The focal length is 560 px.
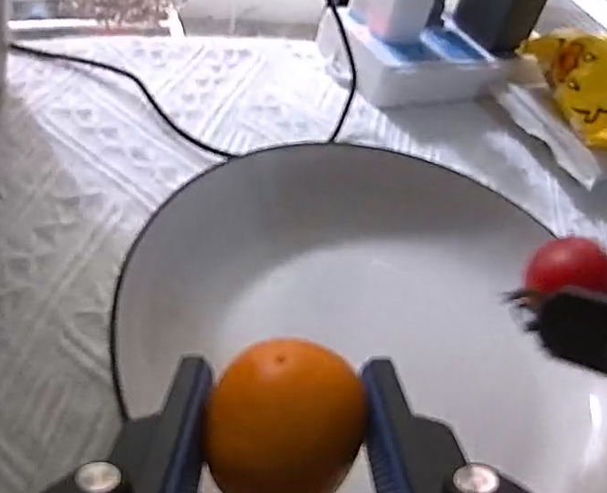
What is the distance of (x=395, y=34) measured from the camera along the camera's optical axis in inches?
11.60

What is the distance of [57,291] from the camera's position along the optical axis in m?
0.169

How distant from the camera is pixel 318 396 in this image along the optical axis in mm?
100

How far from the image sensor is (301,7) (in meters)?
1.768

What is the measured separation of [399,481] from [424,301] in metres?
0.126

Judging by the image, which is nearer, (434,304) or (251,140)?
(434,304)

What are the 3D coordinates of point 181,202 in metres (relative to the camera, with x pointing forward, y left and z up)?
(0.171, 0.038, 0.014)

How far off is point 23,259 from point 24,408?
0.056m

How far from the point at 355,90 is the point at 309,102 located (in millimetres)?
36

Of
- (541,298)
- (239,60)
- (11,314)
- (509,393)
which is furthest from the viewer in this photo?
(239,60)

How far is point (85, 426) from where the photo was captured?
0.469 feet

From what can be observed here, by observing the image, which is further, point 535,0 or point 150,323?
point 535,0

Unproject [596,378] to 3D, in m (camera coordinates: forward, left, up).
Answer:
(0.178, -0.107, -0.048)

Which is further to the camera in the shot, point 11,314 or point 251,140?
point 251,140

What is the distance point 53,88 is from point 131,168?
0.222 feet

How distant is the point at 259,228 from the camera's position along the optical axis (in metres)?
0.192

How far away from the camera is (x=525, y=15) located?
31.0 centimetres

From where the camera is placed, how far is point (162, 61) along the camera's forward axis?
27.3 centimetres

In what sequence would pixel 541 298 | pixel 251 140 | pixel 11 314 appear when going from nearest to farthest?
1. pixel 541 298
2. pixel 11 314
3. pixel 251 140

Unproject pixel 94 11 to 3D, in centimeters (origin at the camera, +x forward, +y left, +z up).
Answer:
(132.5, 55.9, 63.5)

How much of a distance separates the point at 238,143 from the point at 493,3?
0.194m

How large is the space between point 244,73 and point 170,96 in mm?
48

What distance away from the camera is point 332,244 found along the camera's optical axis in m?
0.207
